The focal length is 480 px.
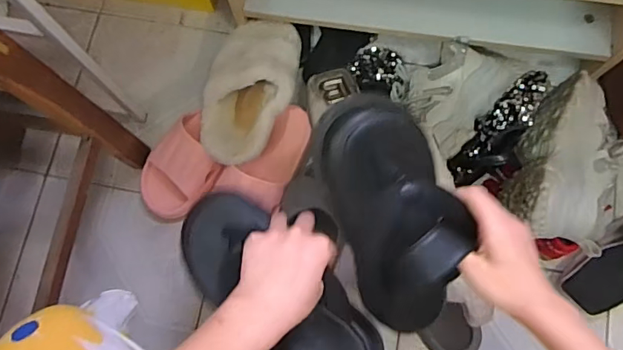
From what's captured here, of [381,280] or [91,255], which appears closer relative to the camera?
[381,280]

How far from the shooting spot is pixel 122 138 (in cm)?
68.9

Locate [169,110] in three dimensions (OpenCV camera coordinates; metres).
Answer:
(-0.244, -0.111, 0.831)

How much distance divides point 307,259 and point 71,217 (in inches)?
14.39

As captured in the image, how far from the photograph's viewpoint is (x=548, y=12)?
0.763m

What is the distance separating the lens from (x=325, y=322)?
1.615 ft

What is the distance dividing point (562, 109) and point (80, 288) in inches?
28.66

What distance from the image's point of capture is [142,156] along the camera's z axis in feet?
2.511

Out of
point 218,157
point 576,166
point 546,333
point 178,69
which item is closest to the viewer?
point 546,333

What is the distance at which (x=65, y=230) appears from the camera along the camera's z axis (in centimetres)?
60.9

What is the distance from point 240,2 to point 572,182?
538mm

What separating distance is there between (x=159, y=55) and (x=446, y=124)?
505mm

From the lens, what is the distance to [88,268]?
0.750m

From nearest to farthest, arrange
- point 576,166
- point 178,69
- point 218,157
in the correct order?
point 576,166
point 218,157
point 178,69

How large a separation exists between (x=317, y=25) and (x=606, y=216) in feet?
1.847

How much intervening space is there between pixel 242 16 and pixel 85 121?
299mm

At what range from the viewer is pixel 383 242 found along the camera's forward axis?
42.5 centimetres

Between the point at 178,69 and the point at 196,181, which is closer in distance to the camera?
the point at 196,181

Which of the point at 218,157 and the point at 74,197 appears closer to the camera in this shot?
the point at 74,197

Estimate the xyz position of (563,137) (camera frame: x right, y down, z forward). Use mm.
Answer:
(326, -49, 622)

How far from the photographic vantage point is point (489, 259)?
416 millimetres

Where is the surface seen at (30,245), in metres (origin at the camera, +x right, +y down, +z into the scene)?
(-0.460, 0.116, 0.799)

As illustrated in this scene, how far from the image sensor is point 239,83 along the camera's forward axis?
705mm
